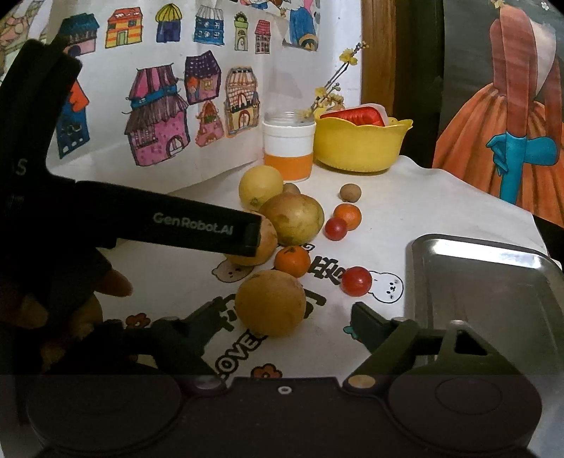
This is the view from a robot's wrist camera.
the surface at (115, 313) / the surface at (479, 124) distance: 88.2 cm
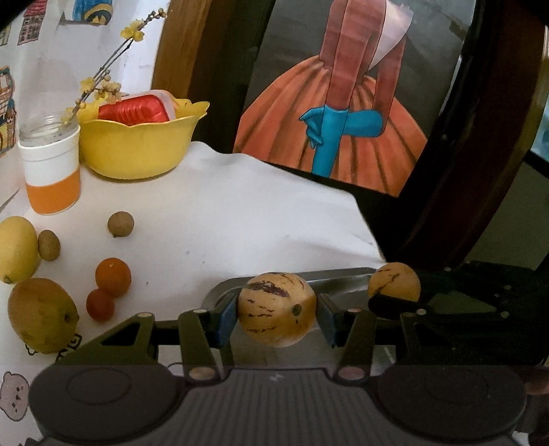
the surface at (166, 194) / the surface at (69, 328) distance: 23.0 cm
